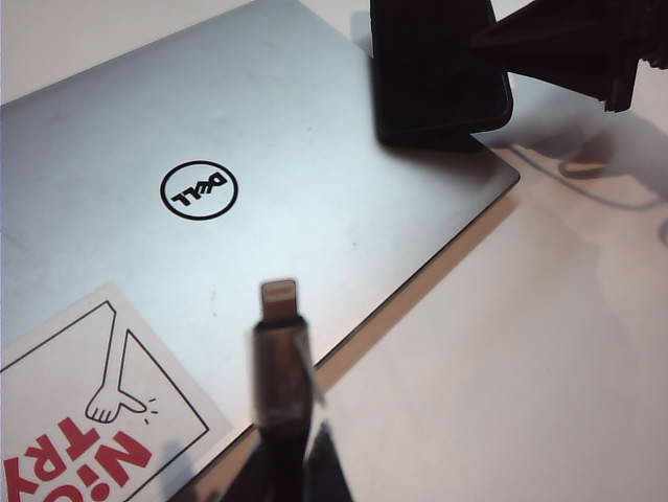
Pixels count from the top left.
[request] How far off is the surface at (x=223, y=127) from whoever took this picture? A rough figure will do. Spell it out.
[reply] eleven inches
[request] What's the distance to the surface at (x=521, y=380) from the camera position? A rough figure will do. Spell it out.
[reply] ten inches
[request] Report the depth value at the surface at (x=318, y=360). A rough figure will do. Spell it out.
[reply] nine inches
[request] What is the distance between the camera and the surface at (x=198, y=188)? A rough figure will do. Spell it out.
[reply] ten inches
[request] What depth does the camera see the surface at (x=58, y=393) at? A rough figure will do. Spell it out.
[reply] eight inches
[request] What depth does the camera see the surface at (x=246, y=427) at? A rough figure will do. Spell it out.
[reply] eight inches
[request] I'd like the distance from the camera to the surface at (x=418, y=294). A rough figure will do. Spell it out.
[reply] eleven inches
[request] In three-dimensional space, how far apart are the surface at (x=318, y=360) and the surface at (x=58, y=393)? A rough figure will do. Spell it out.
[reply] four inches
